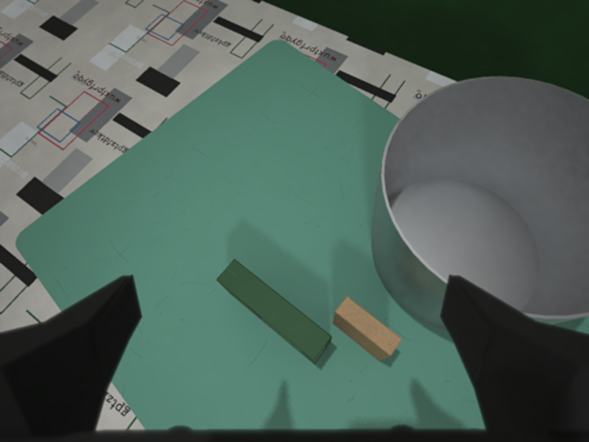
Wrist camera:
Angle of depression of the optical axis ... 66°
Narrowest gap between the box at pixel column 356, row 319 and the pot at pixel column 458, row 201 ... 0.03 m
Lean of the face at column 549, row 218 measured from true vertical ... 6°
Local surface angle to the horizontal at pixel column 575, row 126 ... 88°
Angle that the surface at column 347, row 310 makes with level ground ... 0°
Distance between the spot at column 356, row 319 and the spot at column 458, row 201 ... 0.18 m
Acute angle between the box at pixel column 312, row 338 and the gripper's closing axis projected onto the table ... 39°
